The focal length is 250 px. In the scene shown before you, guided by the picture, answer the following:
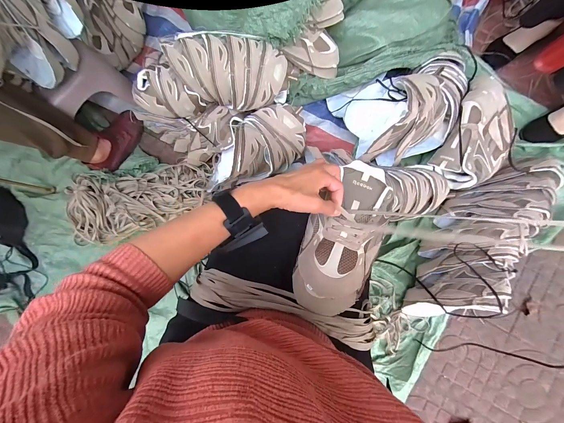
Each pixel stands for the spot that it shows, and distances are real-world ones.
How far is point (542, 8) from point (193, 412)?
1.053m

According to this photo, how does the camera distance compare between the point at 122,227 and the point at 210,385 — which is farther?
the point at 122,227

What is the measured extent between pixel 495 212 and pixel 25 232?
1387mm

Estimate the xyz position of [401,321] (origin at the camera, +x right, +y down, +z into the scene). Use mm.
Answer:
(362, 333, 747)

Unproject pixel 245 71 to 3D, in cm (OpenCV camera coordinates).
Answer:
(-8.7, -33.0, 58.1)

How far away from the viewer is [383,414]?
20.0cm

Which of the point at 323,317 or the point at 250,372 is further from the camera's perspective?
the point at 323,317

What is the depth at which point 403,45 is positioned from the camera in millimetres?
688

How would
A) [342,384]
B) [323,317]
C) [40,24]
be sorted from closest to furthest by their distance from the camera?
[342,384], [323,317], [40,24]

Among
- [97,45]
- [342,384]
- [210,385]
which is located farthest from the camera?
[97,45]

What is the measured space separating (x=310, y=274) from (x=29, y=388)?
0.307 metres

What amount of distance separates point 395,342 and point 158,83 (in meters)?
0.962

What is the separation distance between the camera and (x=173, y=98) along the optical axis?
0.626 meters

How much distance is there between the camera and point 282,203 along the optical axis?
1.062 ft

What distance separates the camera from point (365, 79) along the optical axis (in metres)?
0.702

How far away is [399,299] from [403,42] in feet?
2.411

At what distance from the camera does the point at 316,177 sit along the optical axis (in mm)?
337

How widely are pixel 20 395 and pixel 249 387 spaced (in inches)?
5.18

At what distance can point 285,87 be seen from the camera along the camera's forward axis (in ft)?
2.059

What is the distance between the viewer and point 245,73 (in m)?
0.583

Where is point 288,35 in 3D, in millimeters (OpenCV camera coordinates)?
(14, -415, 581)

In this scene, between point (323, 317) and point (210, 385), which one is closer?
point (210, 385)

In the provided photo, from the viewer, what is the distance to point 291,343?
0.270 meters
